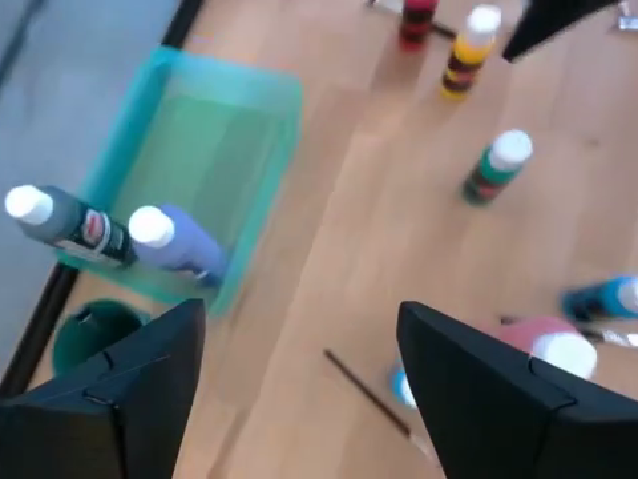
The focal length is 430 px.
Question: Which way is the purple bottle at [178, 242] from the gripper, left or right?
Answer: left

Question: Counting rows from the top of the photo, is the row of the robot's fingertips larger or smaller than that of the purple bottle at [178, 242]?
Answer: larger

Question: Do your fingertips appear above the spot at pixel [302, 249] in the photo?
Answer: no

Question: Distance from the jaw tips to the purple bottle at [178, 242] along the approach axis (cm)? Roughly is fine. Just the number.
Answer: 21

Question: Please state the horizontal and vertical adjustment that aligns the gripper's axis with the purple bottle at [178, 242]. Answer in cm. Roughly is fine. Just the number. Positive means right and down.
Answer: (-7, 6)

